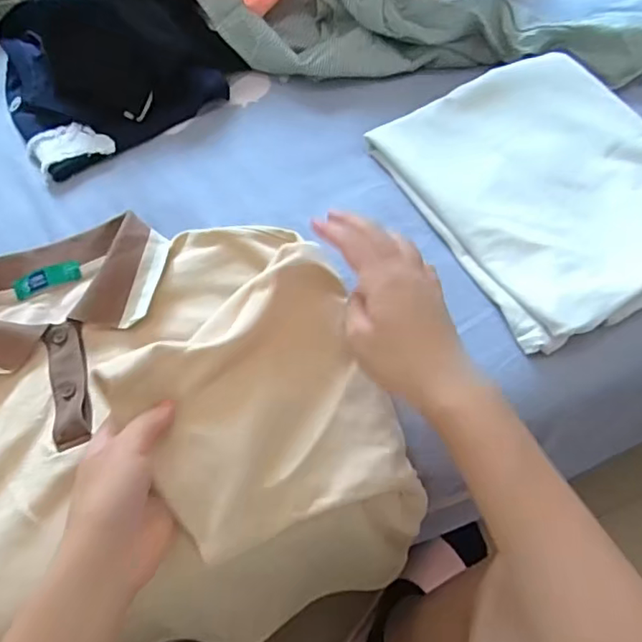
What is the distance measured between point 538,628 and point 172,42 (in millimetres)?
549

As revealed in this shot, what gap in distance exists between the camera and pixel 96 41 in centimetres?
51.9

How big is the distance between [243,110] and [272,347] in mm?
283

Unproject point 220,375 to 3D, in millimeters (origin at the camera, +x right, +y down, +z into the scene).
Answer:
(-65, 35, 371)

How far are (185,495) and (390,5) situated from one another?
1.552 ft

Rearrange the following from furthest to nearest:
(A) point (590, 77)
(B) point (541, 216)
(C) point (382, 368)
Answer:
1. (A) point (590, 77)
2. (B) point (541, 216)
3. (C) point (382, 368)

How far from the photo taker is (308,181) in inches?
19.89

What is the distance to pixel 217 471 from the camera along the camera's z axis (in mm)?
362

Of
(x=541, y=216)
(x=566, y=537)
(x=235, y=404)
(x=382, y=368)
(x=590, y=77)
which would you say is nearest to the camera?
(x=566, y=537)

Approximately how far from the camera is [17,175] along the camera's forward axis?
523mm

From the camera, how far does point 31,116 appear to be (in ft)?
1.822

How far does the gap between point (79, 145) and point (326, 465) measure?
1.235 feet

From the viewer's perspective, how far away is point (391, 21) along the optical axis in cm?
53.5

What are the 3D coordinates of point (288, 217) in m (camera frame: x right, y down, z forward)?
(-0.029, -0.090, 0.488)

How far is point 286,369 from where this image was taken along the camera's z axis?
1.265 feet

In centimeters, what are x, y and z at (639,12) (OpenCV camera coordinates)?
(34.2, -33.1, 60.0)

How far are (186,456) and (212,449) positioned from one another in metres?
0.017

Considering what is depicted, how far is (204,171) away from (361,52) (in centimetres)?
19.8

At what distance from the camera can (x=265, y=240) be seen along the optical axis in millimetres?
459

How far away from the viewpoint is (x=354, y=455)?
38.3cm

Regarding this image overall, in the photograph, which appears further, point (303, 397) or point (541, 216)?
point (541, 216)

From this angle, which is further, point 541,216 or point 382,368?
point 541,216

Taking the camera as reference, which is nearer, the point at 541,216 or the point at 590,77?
the point at 541,216
